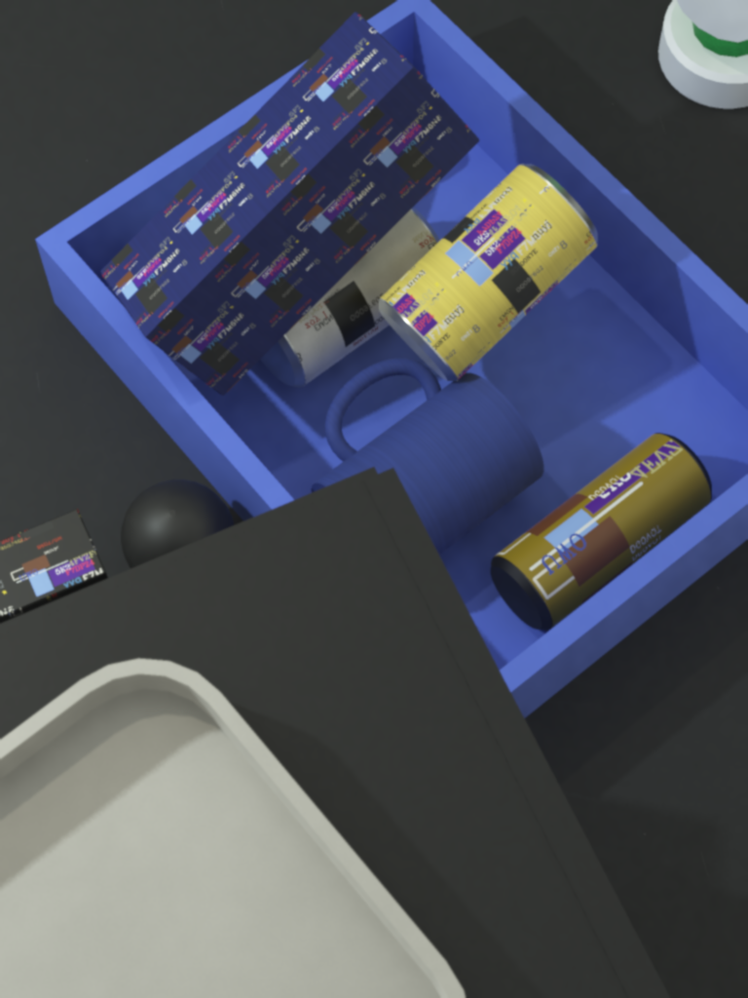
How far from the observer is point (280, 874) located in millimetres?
622

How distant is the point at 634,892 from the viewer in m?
1.068

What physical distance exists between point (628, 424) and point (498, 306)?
138 millimetres

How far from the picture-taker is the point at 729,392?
1.196m

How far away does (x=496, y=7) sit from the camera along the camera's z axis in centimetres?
132.8

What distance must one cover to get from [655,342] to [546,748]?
0.277 m

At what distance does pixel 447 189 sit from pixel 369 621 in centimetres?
64.9

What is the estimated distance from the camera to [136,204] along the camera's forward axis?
1.182 m

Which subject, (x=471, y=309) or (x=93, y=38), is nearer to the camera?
(x=471, y=309)

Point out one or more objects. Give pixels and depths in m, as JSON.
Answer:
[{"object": "mug", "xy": [442, 449], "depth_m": 1.095}, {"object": "can", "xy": [601, 531], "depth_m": 1.100}]

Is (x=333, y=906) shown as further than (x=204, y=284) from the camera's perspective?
No

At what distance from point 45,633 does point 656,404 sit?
61.4cm

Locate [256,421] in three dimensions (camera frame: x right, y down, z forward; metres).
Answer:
(-0.073, -0.048, 1.190)

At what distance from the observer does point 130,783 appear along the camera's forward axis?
2.083ft

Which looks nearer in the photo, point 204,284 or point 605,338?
point 204,284

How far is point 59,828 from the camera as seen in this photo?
2.062ft

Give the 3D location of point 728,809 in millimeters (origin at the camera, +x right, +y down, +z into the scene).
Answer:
(200, 175, 1087)

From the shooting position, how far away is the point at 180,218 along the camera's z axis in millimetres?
1095
